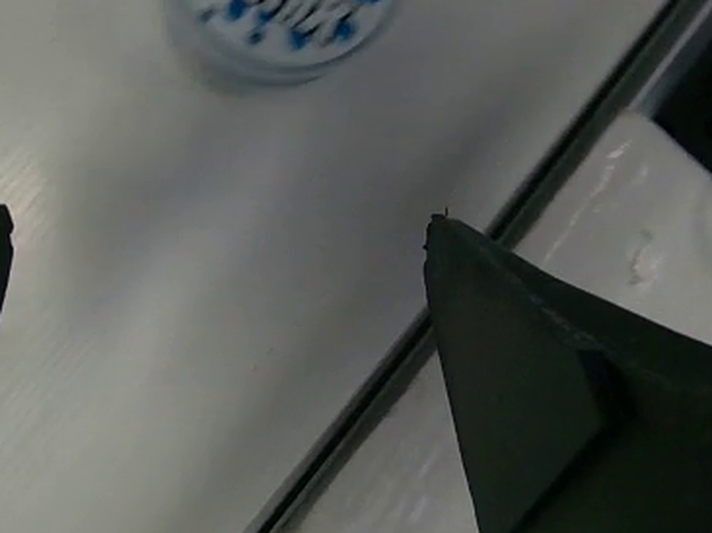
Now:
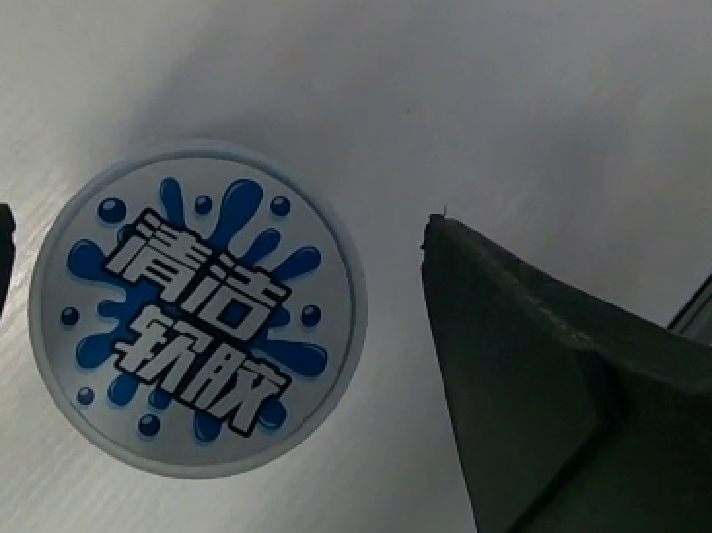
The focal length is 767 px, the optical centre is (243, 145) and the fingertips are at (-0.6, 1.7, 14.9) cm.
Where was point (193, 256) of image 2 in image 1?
out of view
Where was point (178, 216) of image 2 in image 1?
out of view
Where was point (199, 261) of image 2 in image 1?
out of view
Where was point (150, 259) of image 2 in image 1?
out of view
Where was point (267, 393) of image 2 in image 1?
[342, 14]
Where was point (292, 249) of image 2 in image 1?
out of view
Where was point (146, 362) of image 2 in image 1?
out of view
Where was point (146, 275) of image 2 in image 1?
out of view
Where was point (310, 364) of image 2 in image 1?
out of view
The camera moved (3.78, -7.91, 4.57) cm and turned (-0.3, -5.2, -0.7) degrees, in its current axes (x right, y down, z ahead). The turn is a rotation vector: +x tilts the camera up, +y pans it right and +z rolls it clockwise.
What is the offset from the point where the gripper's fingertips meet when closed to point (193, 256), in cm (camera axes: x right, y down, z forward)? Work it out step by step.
In image 1: out of view, so can't triangulate
Depth ≈ 14.1 cm
Right of the camera = (x - centre x) × depth / focal length = (193 - 243) × 14.1 / 767 = -0.9 cm
Down from the camera = (y - centre y) × depth / focal length = (256 - 145) × 14.1 / 767 = 2.0 cm
Offset = (right, down, depth) - fingertips = (-0.9, 2.0, 14.1) - (-0.6, 1.7, 14.9) = (-0.3, 0.3, -0.8) cm
Would closing now pinch that exact spot? yes
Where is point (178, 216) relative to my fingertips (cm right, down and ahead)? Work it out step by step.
In image 1: out of view, so can't triangulate
Depth ≈ 14.1 cm
Right of the camera = (x - centre x) × depth / focal length = (178 - 243) × 14.1 / 767 = -1.2 cm
Down from the camera = (y - centre y) × depth / focal length = (216 - 145) × 14.1 / 767 = 1.3 cm
Offset = (right, down, depth) - fingertips = (-1.2, 1.3, 14.1) - (-0.6, 1.7, 14.9) = (-0.6, -0.4, -0.8) cm
Would closing now pinch that exact spot? yes
